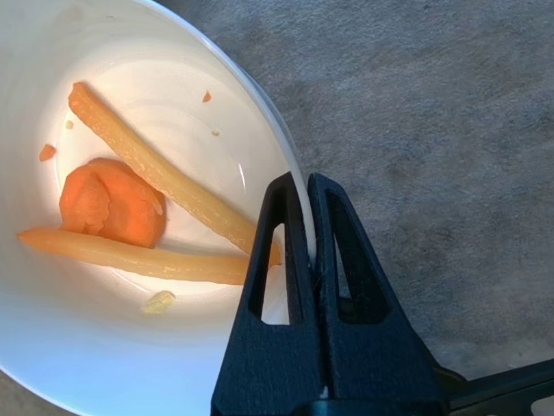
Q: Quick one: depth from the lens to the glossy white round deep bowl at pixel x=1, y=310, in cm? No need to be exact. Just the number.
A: 15
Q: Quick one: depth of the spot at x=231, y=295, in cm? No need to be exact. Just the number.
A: 16
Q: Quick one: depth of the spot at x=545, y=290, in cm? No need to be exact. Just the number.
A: 72
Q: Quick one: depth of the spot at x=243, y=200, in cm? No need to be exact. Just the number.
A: 15
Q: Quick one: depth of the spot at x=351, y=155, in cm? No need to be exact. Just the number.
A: 74
